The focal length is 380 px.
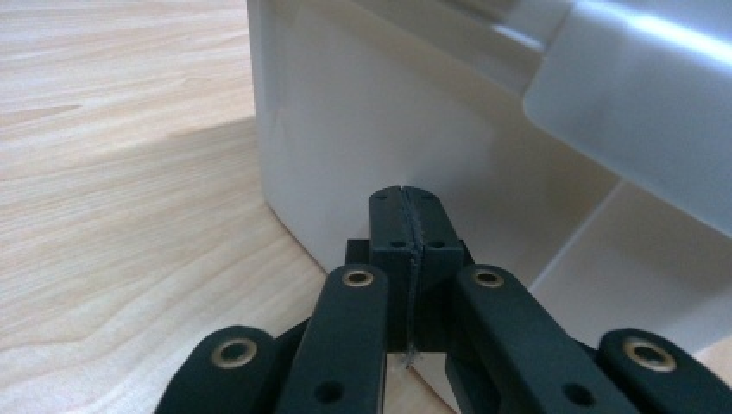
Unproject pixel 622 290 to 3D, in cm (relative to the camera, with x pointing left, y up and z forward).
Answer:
(-5.1, -1.6, 7.4)

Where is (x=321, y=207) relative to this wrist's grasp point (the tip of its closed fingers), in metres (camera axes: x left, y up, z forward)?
(0.028, 0.007, 0.045)

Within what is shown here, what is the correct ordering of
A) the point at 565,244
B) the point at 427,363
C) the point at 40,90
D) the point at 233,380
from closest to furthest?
1. the point at 233,380
2. the point at 565,244
3. the point at 427,363
4. the point at 40,90

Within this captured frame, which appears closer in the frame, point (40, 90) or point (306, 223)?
point (306, 223)

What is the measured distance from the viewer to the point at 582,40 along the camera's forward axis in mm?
58

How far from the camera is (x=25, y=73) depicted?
0.823ft

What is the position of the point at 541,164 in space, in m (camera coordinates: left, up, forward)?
(-0.035, 0.009, 0.074)

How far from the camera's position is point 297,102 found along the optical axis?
136mm

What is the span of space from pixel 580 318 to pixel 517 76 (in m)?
0.05

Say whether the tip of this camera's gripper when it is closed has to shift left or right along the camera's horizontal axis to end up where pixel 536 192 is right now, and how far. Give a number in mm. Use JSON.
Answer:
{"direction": "right", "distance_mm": 26}

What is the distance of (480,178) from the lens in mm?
85

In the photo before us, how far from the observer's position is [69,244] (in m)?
0.16

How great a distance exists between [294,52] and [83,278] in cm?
12.8

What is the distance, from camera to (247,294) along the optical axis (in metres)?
0.16

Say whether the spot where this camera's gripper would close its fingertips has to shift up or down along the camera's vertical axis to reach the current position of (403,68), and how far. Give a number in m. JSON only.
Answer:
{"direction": "up", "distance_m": 0.040}

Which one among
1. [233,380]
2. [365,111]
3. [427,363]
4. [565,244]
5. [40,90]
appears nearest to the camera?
[233,380]

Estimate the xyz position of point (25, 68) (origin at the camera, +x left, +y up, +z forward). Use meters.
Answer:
(0.234, 0.096, 0.255)

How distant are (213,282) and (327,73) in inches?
4.13

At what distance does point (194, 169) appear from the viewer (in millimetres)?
210

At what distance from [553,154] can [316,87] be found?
7.5cm

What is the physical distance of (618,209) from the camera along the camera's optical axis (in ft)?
0.22

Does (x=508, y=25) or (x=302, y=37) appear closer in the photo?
(x=508, y=25)

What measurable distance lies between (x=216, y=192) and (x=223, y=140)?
0.05m

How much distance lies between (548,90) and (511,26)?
0.01m

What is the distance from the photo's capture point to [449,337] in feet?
0.26

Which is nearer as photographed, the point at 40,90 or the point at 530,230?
the point at 530,230

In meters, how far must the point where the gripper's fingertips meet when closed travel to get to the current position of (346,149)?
0.03
